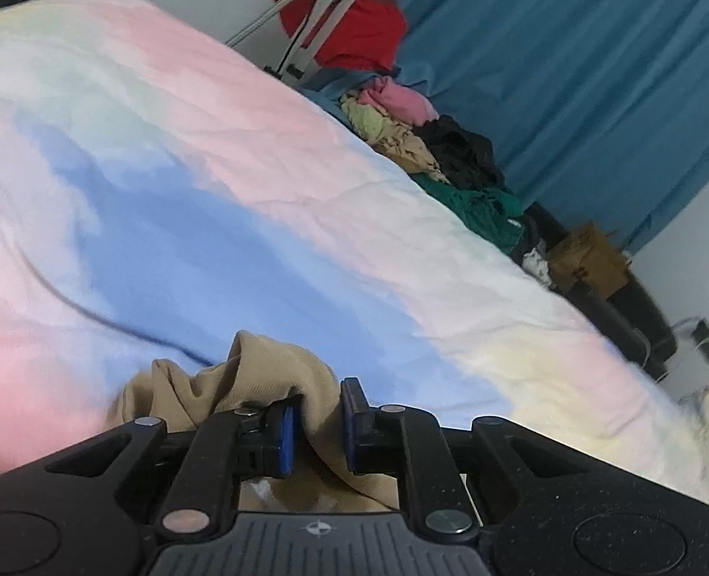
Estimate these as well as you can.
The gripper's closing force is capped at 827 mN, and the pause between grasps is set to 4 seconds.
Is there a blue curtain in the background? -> Yes, there is.
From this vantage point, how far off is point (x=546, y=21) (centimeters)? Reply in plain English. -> Looks like 133.1 cm.
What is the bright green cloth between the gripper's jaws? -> The cloth between the jaws is tan, not bright green.
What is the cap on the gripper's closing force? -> 827 mN
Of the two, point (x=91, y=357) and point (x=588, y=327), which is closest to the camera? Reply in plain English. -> point (x=91, y=357)
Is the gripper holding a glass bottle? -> No, the gripper has tan fabric between its jaws.
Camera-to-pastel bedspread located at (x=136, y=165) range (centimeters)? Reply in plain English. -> Estimated at 28.2 cm.
